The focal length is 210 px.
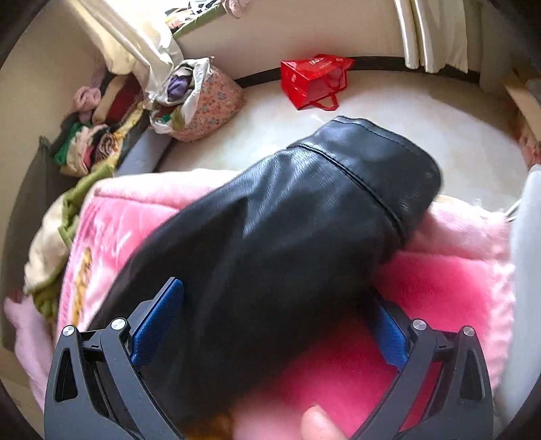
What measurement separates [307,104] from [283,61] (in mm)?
282

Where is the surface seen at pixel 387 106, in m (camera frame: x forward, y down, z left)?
(0.693, -0.499, -0.515)

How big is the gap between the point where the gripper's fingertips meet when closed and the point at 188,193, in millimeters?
108

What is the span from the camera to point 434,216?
3.07 inches

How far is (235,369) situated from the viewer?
0.08m

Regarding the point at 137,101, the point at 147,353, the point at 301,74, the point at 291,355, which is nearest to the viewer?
the point at 147,353

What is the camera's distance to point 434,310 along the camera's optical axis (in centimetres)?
6.5

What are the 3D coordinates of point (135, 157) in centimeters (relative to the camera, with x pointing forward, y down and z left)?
(115.9, -43.8, 91.2)

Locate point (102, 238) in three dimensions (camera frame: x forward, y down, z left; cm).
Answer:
(26.2, 2.8, 27.3)

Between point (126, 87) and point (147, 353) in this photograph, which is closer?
point (147, 353)

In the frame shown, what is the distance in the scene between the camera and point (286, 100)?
1.02 m

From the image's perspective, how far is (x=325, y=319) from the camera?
3.18 inches

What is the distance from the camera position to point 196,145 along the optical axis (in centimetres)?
123.8

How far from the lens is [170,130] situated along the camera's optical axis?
1.06m

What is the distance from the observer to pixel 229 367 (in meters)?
0.08

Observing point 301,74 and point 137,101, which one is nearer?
point 301,74

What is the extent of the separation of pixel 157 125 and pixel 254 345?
1.37 metres

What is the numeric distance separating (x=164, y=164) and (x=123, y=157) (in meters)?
0.33

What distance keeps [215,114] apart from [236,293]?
1241mm

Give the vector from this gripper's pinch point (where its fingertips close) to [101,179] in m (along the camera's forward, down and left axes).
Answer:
(0.528, -0.215, 0.709)

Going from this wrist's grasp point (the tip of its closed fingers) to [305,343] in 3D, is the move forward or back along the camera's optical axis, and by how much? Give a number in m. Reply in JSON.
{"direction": "back", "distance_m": 0.046}

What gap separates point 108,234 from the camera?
9.90 inches

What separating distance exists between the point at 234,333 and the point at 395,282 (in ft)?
0.26

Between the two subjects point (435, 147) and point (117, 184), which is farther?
point (435, 147)

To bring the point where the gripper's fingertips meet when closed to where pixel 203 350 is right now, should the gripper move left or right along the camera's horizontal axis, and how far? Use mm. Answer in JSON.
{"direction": "left", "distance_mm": 34}

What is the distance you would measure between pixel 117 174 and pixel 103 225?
3.649ft

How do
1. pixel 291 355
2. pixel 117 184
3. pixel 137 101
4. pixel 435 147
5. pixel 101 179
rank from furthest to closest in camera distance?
1. pixel 137 101
2. pixel 101 179
3. pixel 435 147
4. pixel 117 184
5. pixel 291 355
